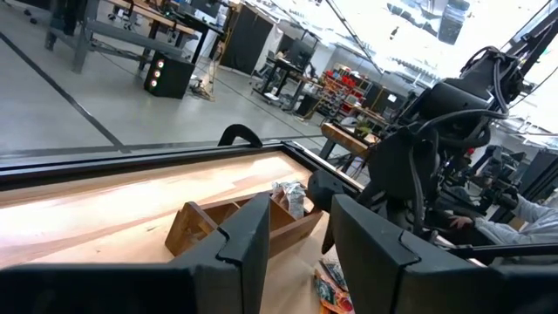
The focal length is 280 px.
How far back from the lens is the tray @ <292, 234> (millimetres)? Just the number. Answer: 438
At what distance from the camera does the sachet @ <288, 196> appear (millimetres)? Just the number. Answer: 442
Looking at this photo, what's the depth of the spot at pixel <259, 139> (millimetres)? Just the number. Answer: 729
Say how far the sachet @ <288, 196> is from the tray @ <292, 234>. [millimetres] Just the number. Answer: 58
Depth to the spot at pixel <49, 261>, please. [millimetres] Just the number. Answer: 250
